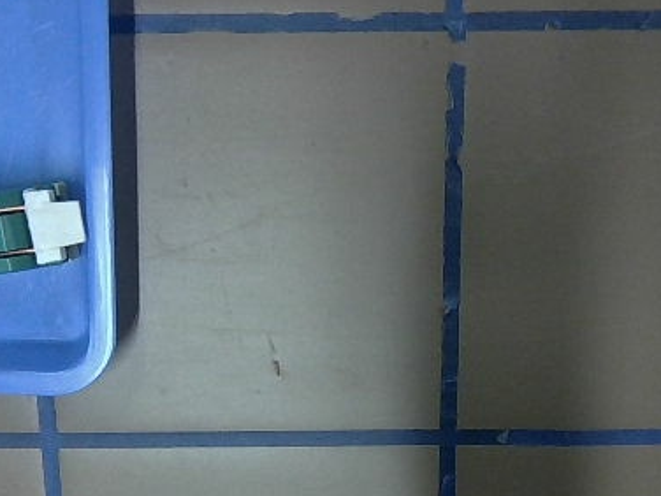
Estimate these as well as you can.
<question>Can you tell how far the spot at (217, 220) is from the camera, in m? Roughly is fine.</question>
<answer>0.47</answer>
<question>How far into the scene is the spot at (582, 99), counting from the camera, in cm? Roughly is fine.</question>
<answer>46</answer>
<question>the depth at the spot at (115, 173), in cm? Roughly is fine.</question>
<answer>44</answer>
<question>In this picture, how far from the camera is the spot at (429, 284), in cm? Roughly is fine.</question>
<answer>47</answer>
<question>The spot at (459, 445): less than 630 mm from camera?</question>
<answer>Yes.</answer>
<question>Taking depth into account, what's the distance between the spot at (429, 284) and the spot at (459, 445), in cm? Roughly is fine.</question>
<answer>10</answer>
